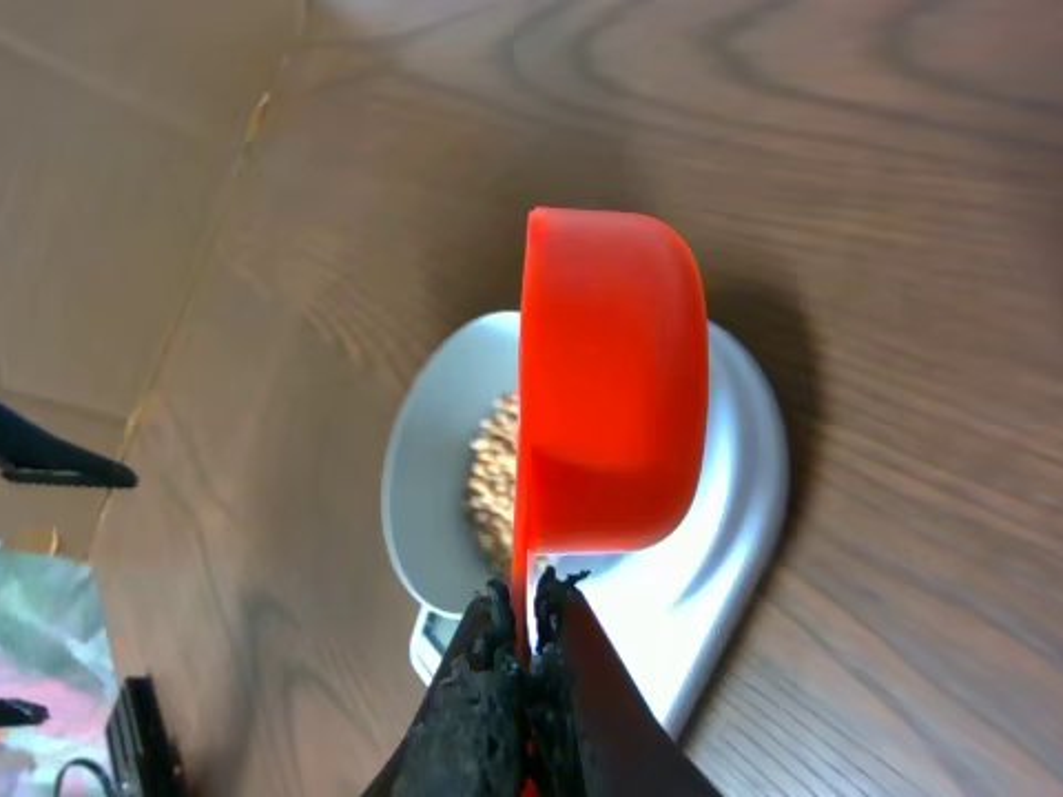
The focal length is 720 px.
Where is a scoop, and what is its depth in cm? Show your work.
Location: (614, 346)
Opposite edges: (521, 423), (703, 429)
Apparent size = sqrt((703 - 521)**2 + (429 - 423)**2) = 182 px
True size ~ 2.7 cm
Distance from the camera = focal length * true size / apparent size = 720 * 2.7 / 182 = 10.7 cm
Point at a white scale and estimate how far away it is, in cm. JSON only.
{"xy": [669, 594], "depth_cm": 25.7}
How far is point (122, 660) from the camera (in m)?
0.766
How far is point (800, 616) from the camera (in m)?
0.256
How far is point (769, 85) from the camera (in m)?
0.330
